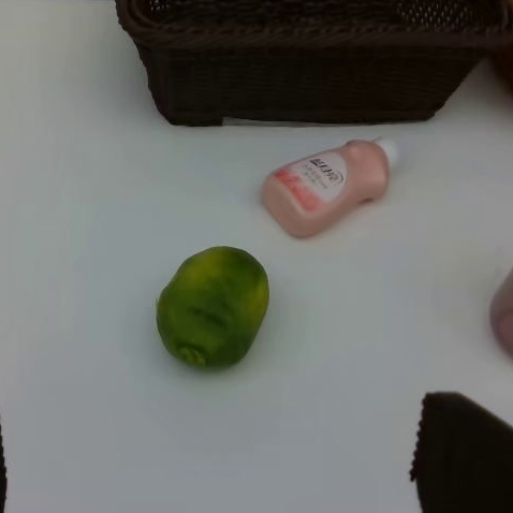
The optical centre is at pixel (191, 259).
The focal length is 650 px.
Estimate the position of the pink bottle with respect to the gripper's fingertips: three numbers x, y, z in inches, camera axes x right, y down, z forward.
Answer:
[3.4, -3.0, 12.3]
